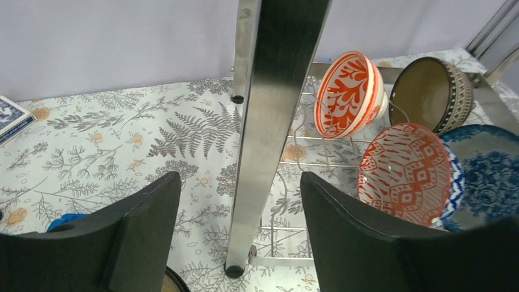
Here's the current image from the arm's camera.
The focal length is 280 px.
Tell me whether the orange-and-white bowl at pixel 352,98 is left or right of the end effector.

right

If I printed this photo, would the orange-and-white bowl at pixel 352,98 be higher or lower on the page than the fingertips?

higher

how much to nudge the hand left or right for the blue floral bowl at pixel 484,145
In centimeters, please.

right: 26.6

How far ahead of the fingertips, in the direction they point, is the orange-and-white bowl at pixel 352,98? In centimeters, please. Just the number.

19.1

